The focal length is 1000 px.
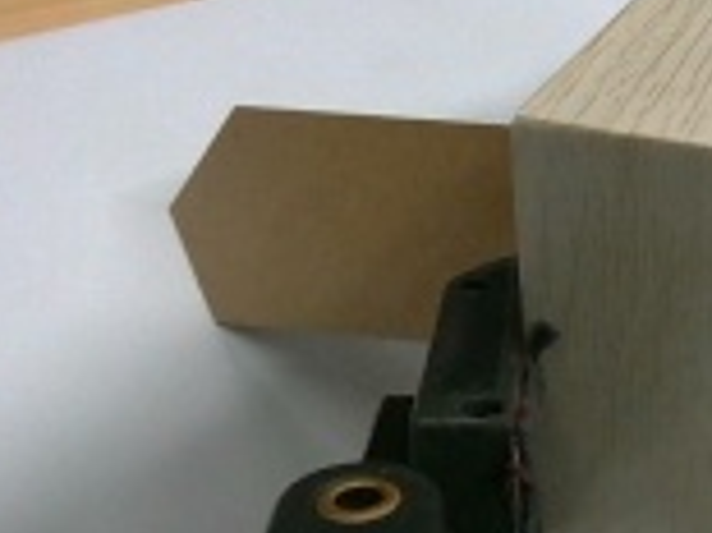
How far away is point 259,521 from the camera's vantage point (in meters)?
0.250

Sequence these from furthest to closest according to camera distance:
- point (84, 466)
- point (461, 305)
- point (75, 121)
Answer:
point (75, 121), point (84, 466), point (461, 305)

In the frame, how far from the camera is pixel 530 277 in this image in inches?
3.31

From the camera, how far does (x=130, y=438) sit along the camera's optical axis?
0.852 ft

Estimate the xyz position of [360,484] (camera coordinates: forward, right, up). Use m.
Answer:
(0.073, 0.001, -0.016)

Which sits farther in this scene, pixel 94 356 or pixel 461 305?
pixel 94 356

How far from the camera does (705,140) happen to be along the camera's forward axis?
72 mm

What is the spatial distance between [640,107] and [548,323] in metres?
0.020

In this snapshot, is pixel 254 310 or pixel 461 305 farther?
pixel 254 310

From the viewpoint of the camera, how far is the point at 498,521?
0.250 feet

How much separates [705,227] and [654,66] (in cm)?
1.8

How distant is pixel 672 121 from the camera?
0.075 m

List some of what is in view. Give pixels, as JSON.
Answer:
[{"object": "easel stand", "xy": [328, 222]}]

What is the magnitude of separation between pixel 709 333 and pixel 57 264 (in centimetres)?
24.3

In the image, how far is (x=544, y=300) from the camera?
84mm

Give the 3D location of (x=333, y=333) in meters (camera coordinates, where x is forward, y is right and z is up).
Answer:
(0.271, -0.005, -0.018)

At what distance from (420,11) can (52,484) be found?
0.274 m

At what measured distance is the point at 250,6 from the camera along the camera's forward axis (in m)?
0.410
